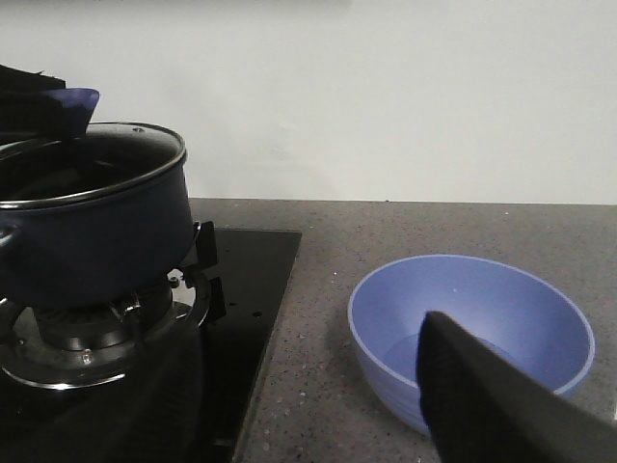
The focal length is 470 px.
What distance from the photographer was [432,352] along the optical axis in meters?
0.10

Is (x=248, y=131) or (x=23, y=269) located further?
(x=248, y=131)

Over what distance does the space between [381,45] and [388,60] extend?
18mm

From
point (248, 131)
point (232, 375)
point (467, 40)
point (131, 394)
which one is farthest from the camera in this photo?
point (248, 131)

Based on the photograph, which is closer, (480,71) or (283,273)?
(283,273)

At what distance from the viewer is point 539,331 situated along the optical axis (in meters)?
0.33

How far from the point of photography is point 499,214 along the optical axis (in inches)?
22.93

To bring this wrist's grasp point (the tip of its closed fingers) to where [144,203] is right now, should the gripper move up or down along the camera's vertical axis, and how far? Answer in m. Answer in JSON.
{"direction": "up", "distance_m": 0.045}

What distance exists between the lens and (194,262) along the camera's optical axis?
0.47 metres

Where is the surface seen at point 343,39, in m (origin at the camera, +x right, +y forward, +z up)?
(0.036, 0.548, 0.211)

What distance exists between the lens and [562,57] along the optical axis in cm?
53.9

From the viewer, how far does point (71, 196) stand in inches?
11.87

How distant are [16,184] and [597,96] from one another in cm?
59.4

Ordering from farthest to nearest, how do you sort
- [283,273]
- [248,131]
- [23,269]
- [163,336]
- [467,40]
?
[248,131] > [467,40] > [283,273] > [163,336] > [23,269]

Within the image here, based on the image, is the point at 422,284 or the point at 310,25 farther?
the point at 310,25

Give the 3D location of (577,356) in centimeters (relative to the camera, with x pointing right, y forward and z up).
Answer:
(15.8, 28.4, -8.0)

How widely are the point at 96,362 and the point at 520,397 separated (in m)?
0.36

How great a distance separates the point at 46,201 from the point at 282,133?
0.35m

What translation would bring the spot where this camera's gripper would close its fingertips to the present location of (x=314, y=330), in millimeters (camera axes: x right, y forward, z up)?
(1, 290, -62)

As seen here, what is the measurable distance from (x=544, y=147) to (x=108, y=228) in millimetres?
514

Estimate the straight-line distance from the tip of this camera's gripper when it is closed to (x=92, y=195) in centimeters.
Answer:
23.9

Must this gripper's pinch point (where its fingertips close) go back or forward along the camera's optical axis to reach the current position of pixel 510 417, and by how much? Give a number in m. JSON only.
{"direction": "back", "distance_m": 0.047}

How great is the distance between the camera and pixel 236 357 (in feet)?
1.23

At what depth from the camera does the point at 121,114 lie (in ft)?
2.01

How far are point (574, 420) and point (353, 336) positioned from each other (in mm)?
231

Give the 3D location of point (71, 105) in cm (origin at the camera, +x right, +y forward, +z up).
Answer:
(-17.5, 34.7, 8.4)

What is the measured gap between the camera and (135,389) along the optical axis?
3.21 inches
